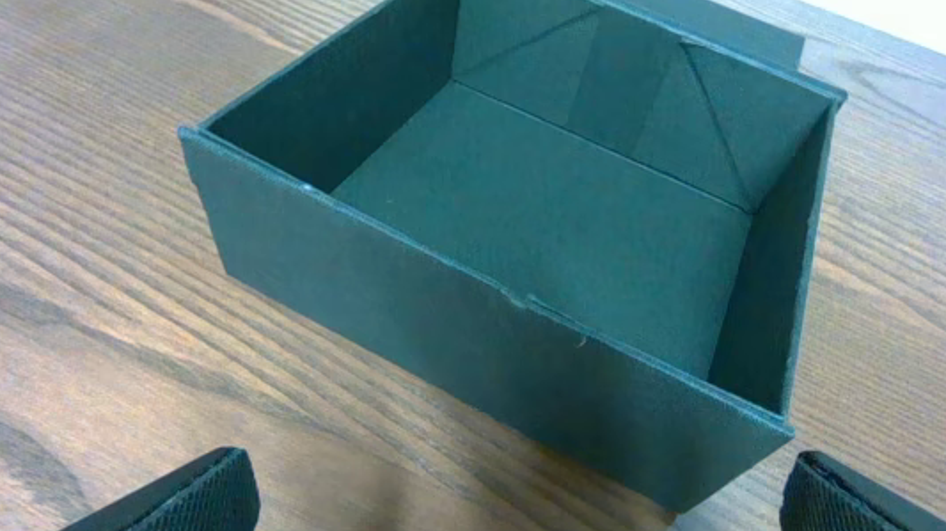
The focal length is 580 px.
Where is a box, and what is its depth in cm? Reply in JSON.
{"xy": [513, 185], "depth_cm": 30.2}
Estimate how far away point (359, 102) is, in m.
0.261
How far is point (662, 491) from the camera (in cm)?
20.5
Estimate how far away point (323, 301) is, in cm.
21.7
